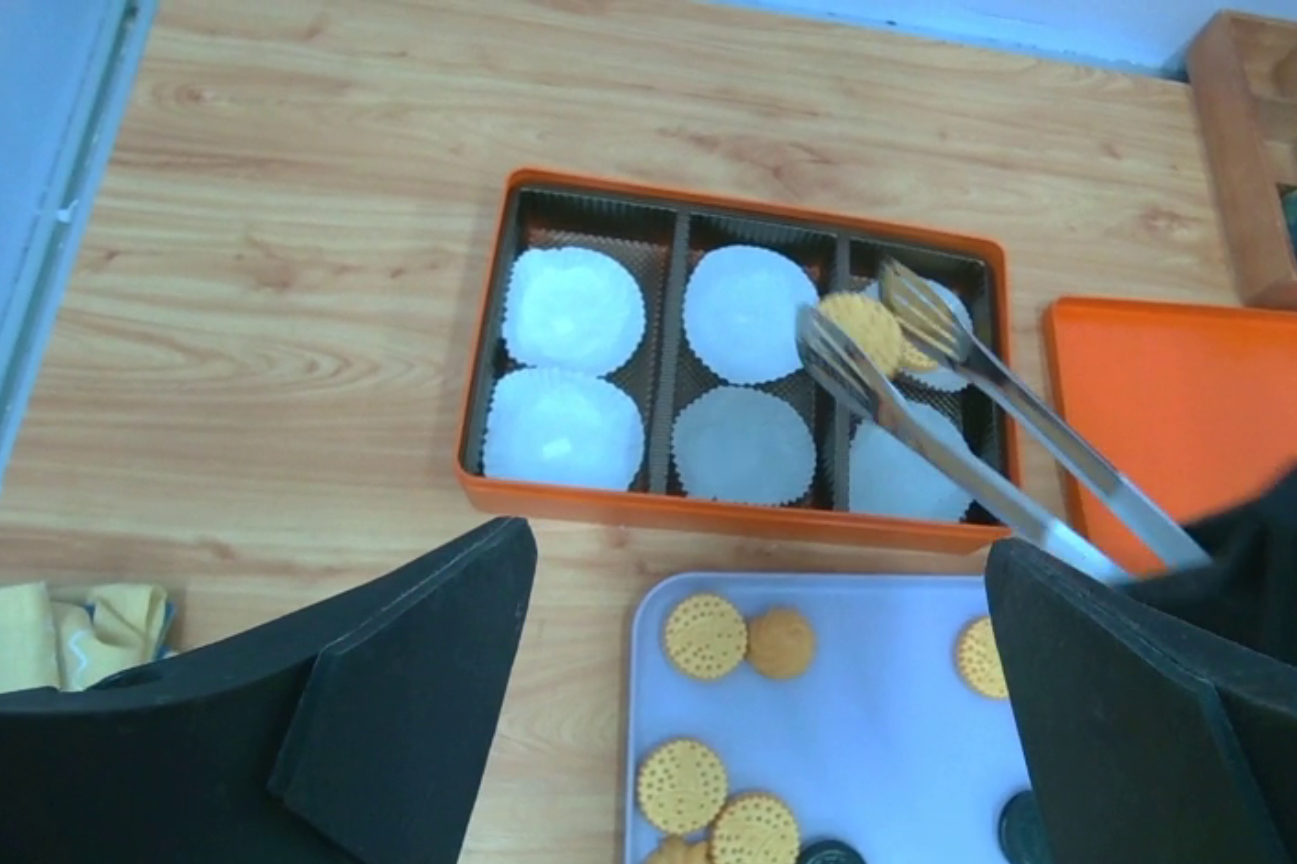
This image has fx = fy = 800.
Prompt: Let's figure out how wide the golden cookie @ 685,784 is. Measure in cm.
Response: 4.6 cm

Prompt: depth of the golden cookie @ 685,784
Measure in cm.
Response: 41.6 cm

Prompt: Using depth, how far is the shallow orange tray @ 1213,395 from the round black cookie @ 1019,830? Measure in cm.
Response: 34.7 cm

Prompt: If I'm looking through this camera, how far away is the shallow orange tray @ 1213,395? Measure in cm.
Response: 58.4 cm

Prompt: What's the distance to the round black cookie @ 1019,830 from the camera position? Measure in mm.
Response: 444 mm

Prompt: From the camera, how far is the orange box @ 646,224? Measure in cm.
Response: 50.3 cm

